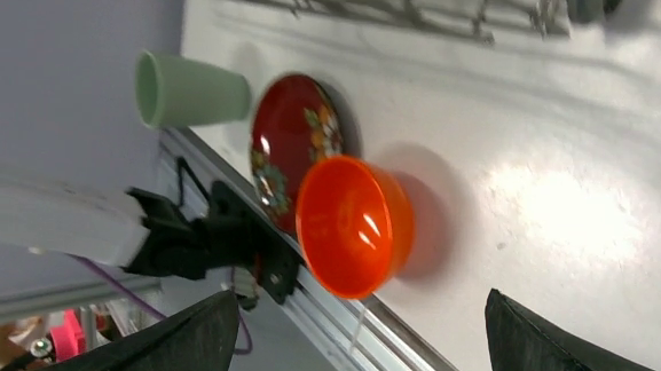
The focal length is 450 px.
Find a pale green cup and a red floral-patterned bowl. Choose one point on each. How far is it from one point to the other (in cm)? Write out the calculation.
Pale green cup: pixel (181, 92), depth ≈ 45.8 cm
Red floral-patterned bowl: pixel (296, 132), depth ≈ 45.4 cm
Offset in the image plane ≈ 12.6 cm
Depth offset = 45.8 - 45.4 = 0.4 cm
Distance = √(offset in the image plane² + depth offset²) = √(12.6² + 0.4²) = 12.6 cm
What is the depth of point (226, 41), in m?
0.544
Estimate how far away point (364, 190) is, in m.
0.364
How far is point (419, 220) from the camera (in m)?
0.367
